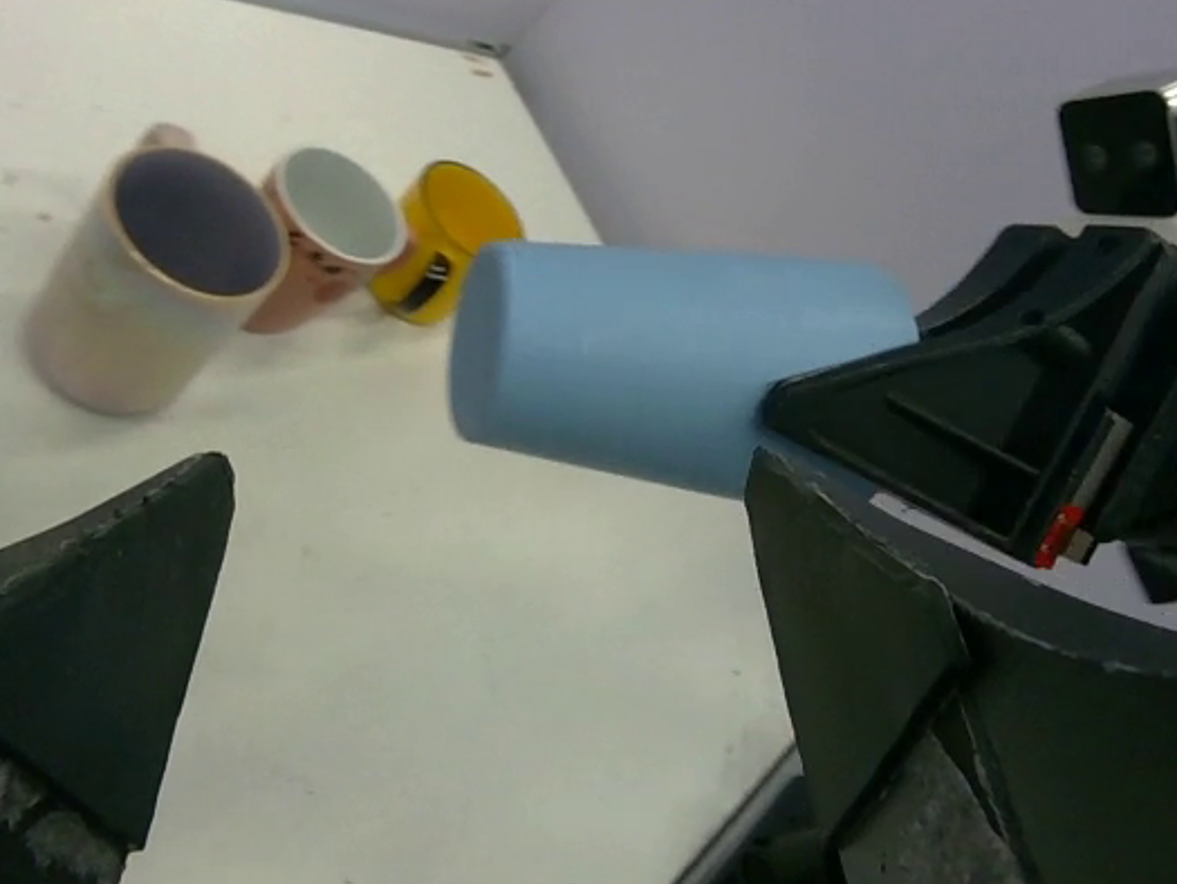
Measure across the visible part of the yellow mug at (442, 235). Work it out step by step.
Physical size ≈ 12.1 cm
Endpoints: (380, 302), (492, 183)
Size in the image = √((492 - 380)² + (302 - 183)²) = 163 px
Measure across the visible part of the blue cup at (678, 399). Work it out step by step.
Physical size ≈ 7.0 cm
Endpoints: (672, 483), (691, 252)
Size in the image = √((691 - 672)² + (483 - 252)²) = 232 px
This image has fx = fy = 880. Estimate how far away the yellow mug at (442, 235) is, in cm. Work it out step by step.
Depth = focal length · physical size / size in the image = 880 · 12.1 / 163 = 65.3 cm
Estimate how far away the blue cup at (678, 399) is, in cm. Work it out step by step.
Depth = focal length · physical size / size in the image = 880 · 7.0 / 232 = 26.6 cm
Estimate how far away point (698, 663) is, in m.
0.65
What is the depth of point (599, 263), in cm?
25.7
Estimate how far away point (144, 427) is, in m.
0.45
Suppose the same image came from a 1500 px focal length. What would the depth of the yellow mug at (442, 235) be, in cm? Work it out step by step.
Depth = focal length · physical size / size in the image = 1500 · 12.1 / 163 = 111.3 cm
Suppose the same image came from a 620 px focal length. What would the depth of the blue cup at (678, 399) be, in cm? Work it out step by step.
Depth = focal length · physical size / size in the image = 620 · 7.0 / 232 = 18.7 cm
